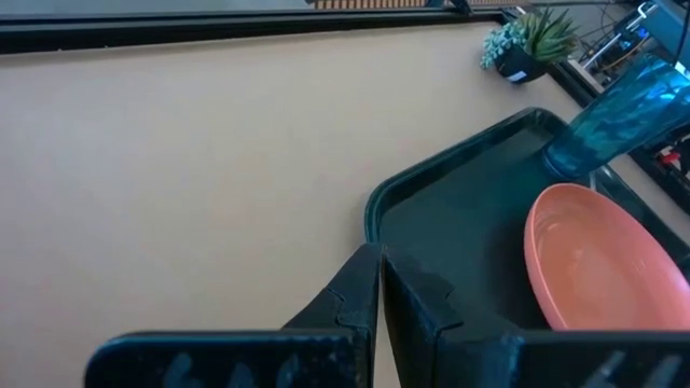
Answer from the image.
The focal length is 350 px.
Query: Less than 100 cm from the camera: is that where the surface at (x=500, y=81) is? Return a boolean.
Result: true
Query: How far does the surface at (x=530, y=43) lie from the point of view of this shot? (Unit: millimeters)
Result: Looks like 565 mm.
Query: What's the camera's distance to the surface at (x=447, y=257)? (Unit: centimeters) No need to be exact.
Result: About 35 cm from the camera.
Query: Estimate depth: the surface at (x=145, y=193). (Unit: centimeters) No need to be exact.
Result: Roughly 26 cm from the viewpoint.
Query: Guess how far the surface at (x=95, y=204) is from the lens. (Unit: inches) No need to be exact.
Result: 10 in.
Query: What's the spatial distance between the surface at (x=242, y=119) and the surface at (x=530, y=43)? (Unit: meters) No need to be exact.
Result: approx 0.49 m
